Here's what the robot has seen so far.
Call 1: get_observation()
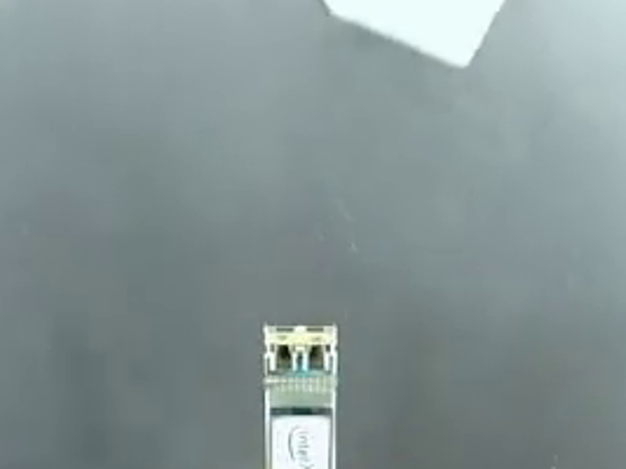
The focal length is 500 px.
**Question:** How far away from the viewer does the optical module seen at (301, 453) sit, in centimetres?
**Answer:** I'd estimate 9 cm.

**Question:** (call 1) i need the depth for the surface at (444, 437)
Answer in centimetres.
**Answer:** It's about 15 cm away.

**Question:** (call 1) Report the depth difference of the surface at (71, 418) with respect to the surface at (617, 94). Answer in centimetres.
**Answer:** Just about -9 cm.

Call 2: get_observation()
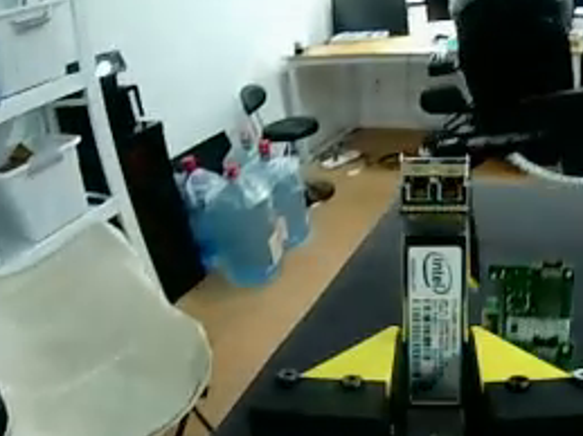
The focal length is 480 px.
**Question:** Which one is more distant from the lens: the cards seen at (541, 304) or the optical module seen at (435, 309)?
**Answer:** It's the cards.

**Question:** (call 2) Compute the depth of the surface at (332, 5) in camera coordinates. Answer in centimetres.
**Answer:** The camera is 324 cm from the surface at (332, 5).

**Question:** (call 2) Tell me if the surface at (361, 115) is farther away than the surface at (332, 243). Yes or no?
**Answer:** yes

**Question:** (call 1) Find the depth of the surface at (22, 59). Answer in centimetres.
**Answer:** Looks like 22 cm.

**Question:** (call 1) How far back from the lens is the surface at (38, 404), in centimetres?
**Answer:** Roughly 14 cm.

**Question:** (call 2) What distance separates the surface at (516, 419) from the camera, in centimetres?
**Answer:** The surface at (516, 419) sits about 7 cm away.

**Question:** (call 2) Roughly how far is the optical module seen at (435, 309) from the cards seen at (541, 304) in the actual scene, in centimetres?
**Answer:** 25 cm

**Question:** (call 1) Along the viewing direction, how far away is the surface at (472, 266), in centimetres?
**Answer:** Around 18 cm.

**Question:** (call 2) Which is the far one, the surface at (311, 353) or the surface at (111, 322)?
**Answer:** My answer is the surface at (111, 322).

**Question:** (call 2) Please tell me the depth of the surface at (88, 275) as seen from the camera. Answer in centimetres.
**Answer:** Its depth is about 114 cm.

